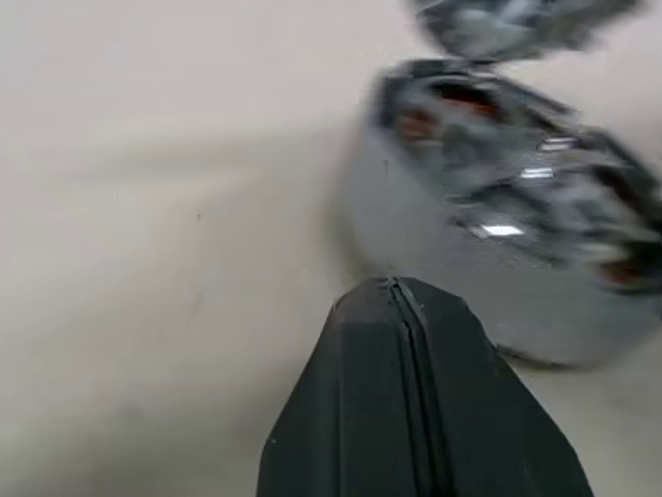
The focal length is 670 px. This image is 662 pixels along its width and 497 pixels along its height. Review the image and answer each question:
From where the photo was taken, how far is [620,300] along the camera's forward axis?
0.466ft

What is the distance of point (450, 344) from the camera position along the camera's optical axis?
0.241 feet

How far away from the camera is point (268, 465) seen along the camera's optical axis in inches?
2.60

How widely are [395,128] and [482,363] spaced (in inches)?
3.63

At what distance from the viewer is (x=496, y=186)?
0.499 feet

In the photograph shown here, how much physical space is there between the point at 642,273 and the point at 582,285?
0.055ft

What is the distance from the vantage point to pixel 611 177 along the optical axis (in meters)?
0.161

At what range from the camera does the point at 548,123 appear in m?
0.164

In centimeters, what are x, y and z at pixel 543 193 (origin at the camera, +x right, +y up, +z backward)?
(4.9, 1.3, -15.5)

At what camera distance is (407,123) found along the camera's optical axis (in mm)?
155

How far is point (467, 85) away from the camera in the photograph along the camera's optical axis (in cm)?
16.3

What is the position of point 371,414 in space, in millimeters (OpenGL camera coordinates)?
(4, -16, -64)

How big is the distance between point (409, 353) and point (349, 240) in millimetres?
115

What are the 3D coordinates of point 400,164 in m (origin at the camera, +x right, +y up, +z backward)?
(0.015, 0.019, -0.149)

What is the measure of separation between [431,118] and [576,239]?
43 mm

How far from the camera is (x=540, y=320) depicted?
0.485 ft

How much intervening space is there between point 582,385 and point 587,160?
0.054 meters
